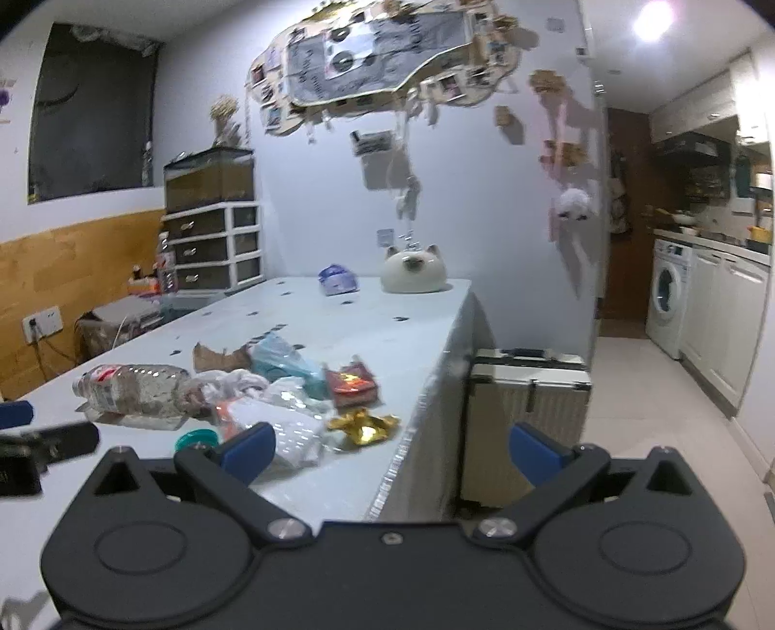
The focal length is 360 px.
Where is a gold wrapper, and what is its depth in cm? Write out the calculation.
Position in the image: (364, 429)
Endpoints: (332, 419), (391, 434)
Size in the image = sqrt((391 - 332)^2 + (434 - 419)^2) = 61 px
Actual size ≈ 6.2 cm
Depth = focal length * actual size / size in the image = 360 * 6.2 / 61 = 36.6 cm
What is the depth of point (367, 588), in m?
0.042
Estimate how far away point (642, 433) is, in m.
1.412
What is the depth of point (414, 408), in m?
0.412
